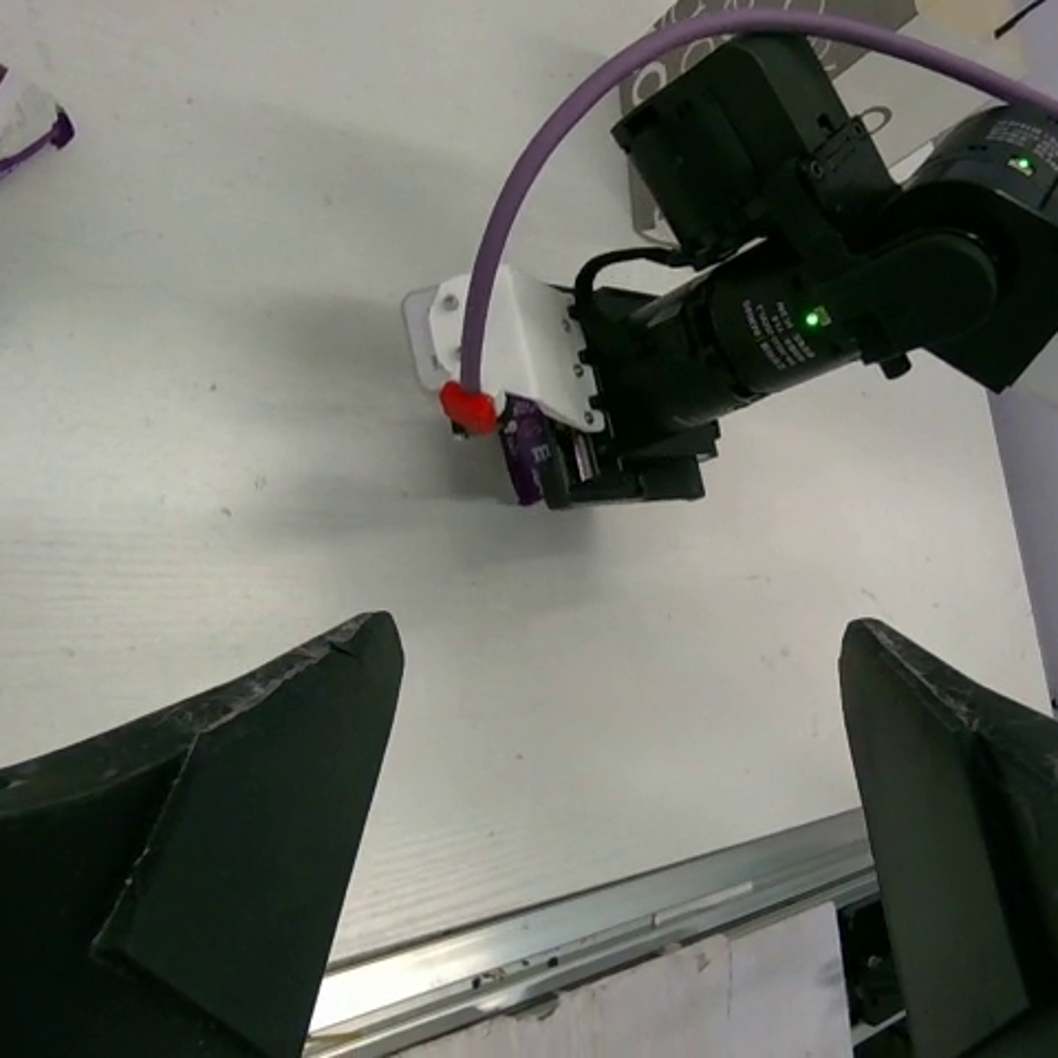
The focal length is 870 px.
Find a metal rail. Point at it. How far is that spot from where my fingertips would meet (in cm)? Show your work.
Where the fingertips would meet: at (615, 635), depth ≈ 14.9 cm
Metal rail: at (620, 937), depth ≈ 44.5 cm
Ahead = object depth - fingertip depth = 44.5 - 14.9 = 29.6 cm
Right of the fingertips ≈ -0.8 cm
Down from the fingertips ≈ 19.0 cm
Straight-line distance = √(ahead² + right² + down²) = √(29.6² + (-0.8)² + 19.0²) = 35.2 cm
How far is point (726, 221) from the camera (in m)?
0.303
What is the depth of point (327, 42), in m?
0.442
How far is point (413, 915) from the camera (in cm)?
37.5
